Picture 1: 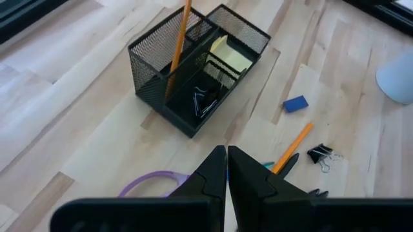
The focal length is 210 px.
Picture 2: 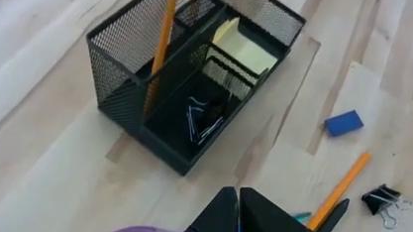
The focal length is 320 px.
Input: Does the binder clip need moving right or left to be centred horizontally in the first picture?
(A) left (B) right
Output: A
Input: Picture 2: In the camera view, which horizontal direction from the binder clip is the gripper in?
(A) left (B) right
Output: A
